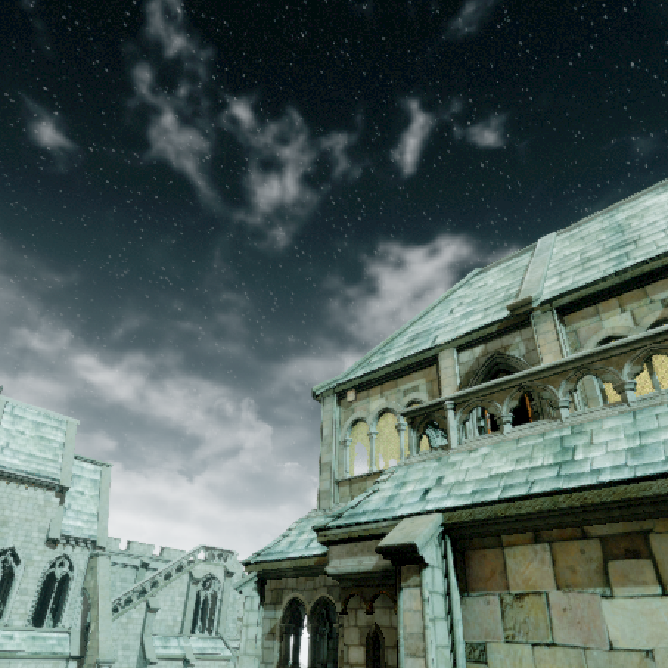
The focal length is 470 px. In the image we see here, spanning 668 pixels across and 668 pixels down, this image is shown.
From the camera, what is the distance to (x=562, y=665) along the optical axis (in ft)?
17.9

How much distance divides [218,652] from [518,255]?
114 feet

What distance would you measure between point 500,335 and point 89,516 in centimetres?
3111

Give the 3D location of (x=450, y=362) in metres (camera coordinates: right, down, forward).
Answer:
(3.13, 0.84, 12.74)

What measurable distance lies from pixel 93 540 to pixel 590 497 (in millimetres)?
33166

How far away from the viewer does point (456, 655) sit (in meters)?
6.06

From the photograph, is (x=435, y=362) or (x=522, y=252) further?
(x=522, y=252)

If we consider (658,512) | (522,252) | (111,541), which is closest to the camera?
(658,512)

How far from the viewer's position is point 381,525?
305 inches

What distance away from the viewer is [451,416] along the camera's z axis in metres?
9.26

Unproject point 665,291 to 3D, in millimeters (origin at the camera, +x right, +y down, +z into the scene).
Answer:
(6901, -807, 10117)

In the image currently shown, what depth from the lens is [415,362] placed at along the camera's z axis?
13590mm

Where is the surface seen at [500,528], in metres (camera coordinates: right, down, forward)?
(2.42, 2.86, 6.60)

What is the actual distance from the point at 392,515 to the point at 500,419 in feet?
8.82

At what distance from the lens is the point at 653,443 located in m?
6.19

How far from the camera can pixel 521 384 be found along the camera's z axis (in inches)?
342

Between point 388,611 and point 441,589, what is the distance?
131 cm

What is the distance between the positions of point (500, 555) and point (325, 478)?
7845 millimetres

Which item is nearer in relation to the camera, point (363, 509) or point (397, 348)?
point (363, 509)

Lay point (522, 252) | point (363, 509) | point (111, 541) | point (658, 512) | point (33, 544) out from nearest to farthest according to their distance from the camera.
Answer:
point (658, 512) < point (363, 509) < point (522, 252) < point (33, 544) < point (111, 541)

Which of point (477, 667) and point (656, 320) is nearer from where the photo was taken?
point (477, 667)

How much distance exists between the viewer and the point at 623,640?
17.1ft

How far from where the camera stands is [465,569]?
22.3 ft
